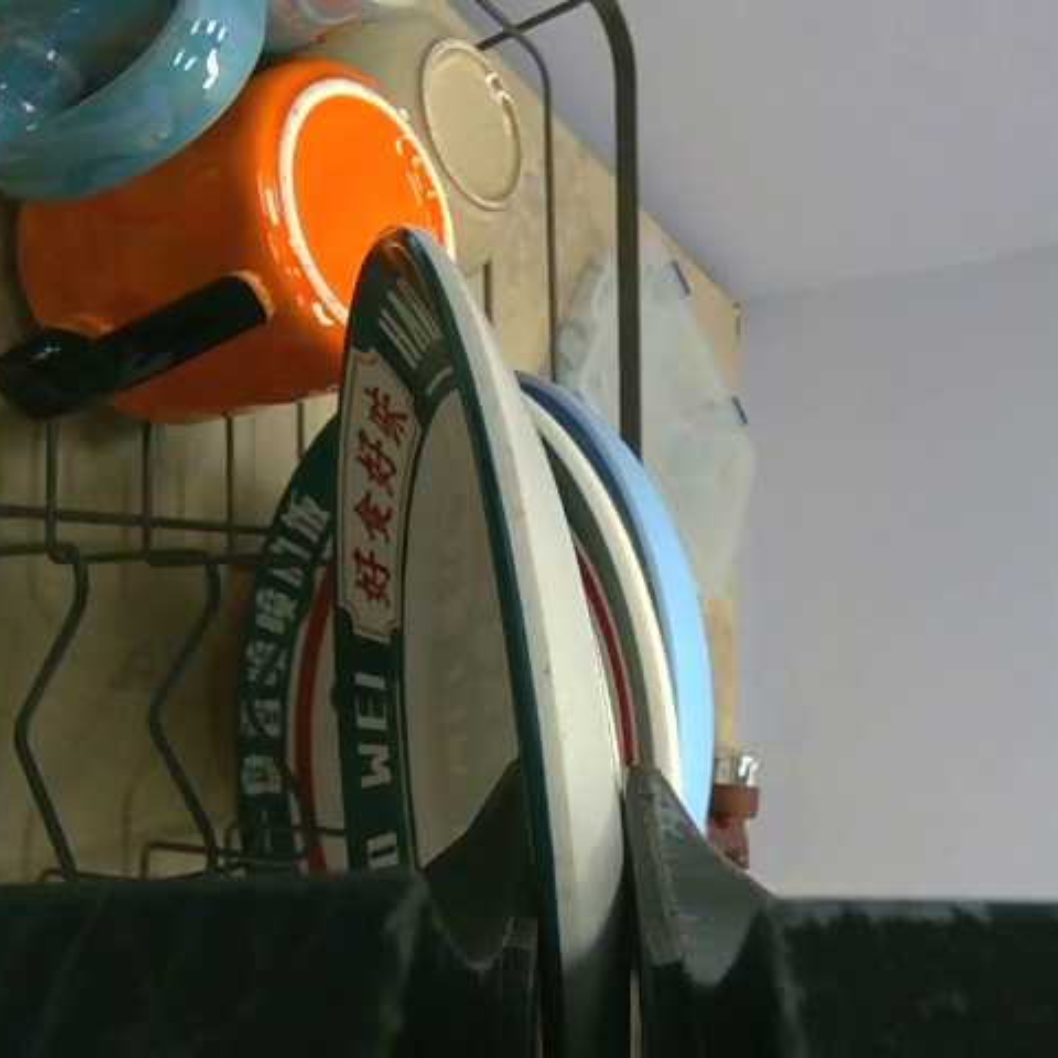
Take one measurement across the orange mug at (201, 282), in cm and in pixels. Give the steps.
Real size ≈ 12.7 cm
Endpoints: (6, 394), (427, 154)
Size in the image = √((427 - 6)² + (394 - 154)²) = 485 px
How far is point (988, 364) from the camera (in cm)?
73.3
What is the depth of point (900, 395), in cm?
75.9
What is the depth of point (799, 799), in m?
0.731
